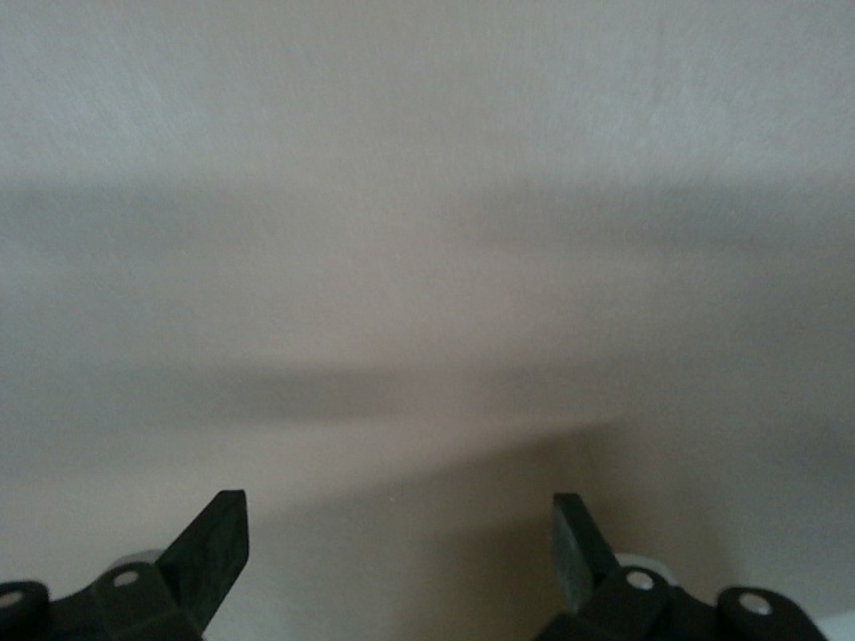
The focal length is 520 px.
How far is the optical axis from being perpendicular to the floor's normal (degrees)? 72
